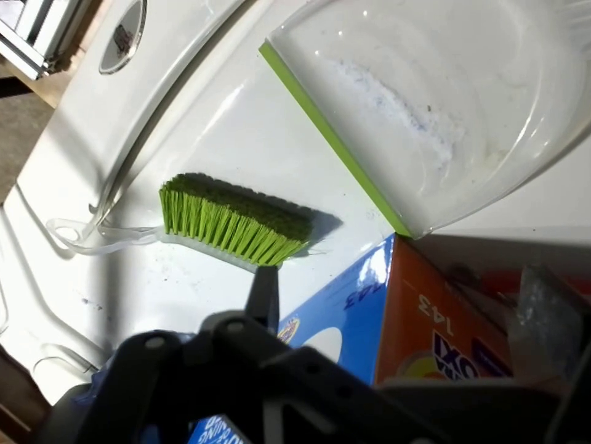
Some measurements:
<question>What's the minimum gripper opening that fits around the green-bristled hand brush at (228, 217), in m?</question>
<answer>0.061 m.</answer>
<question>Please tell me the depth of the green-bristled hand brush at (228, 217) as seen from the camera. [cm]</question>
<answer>40.4 cm.</answer>
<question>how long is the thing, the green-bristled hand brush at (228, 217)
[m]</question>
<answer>0.139 m.</answer>
